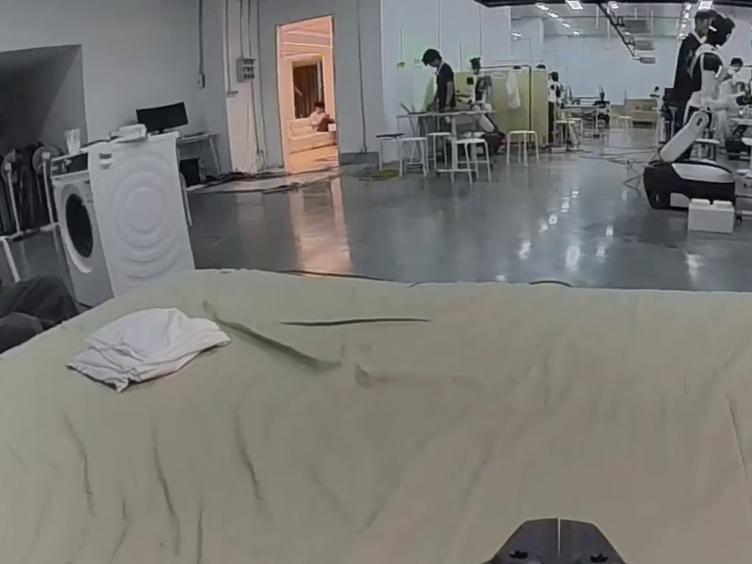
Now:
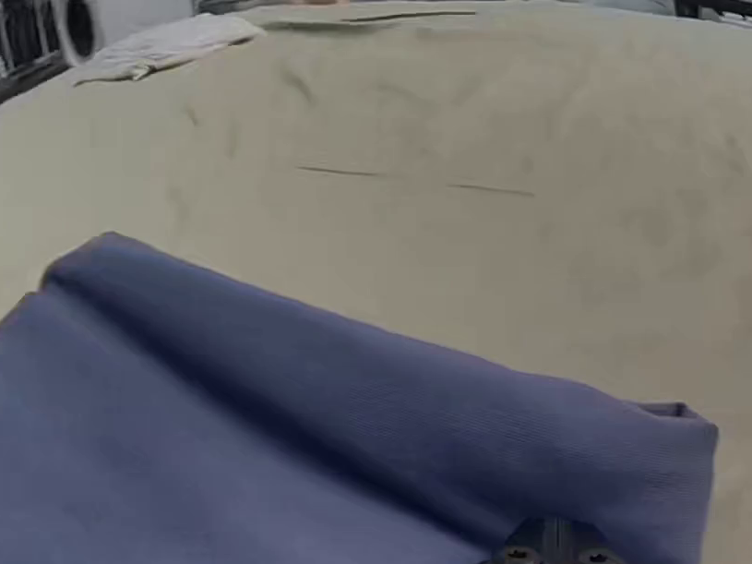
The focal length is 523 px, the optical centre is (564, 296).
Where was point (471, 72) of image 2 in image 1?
[393, 457]
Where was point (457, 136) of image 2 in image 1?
out of view
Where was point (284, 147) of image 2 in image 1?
out of view
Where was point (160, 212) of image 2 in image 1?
out of view
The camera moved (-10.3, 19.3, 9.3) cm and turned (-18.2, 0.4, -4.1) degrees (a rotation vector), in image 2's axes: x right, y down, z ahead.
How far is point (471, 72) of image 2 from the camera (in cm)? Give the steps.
In image 1: (393, 457)
Lens distortion: too large to triangulate
Estimated depth ≈ 44.8 cm
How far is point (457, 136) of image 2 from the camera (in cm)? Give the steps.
In image 1: out of view, so can't triangulate
Estimated depth ≈ 32.8 cm
